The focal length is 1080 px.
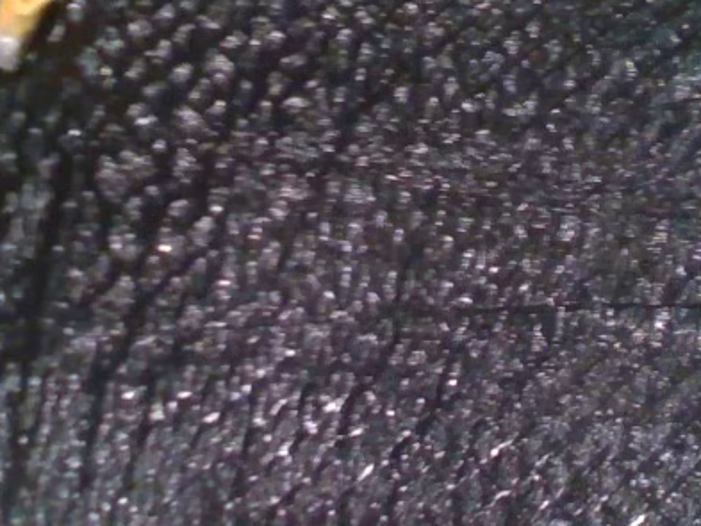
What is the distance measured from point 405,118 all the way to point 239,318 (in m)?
0.078

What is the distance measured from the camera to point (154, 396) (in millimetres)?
299

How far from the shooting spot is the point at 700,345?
31.3 centimetres

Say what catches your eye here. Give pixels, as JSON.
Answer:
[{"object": "plug", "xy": [18, 9]}]

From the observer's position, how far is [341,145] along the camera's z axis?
31.9 centimetres

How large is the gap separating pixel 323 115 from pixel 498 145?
0.053 metres

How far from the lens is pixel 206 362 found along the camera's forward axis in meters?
0.302

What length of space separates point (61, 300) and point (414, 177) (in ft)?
0.346

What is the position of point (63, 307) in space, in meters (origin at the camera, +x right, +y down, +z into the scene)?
(-0.079, 0.012, 0.304)

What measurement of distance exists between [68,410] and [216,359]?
41mm

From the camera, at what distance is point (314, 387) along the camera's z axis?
0.302 m

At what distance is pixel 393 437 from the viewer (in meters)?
0.300

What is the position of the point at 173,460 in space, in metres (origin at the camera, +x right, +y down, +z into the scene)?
(-0.047, 0.053, 0.295)

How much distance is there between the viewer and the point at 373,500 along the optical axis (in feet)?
0.970

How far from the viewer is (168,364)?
301mm
